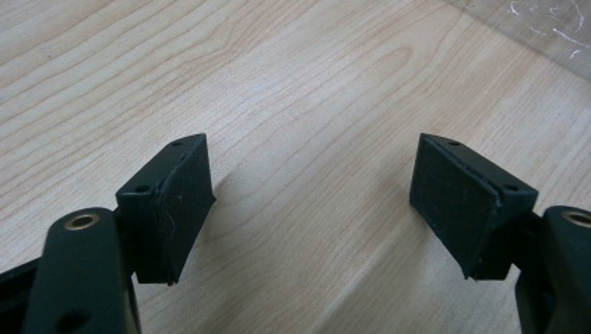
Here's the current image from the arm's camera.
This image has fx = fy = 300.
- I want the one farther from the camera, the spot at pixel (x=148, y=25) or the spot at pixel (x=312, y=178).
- the spot at pixel (x=148, y=25)
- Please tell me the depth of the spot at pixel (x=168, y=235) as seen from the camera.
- about 6.8 centimetres
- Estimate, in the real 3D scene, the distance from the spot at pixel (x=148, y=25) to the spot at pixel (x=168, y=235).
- about 11.1 centimetres
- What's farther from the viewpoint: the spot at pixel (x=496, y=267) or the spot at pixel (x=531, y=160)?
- the spot at pixel (x=531, y=160)
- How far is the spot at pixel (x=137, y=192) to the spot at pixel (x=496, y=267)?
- about 8.3 centimetres
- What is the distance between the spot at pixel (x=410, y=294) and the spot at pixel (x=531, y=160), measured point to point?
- about 7.0 centimetres
